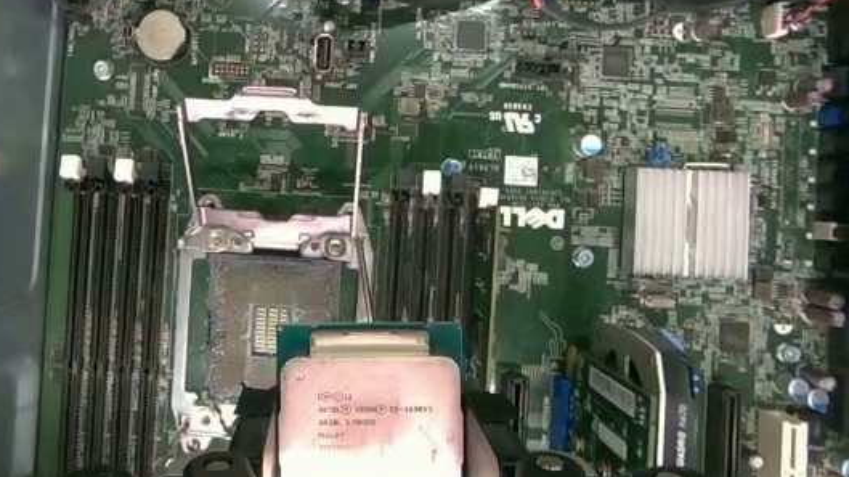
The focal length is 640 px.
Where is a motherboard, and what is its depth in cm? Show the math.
Pixel: (292, 146)
Opposite edges: (54, 222), (812, 263)
Apparent size = √((812 - 54)² + (263 - 222)²) = 759 px
Actual size ≈ 30.3 cm
Distance = focal length × actual size / apparent size = 640 × 30.3 / 759 = 25.5 cm
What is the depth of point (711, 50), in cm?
25.4
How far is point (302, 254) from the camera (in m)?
0.251
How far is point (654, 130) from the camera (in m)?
0.253
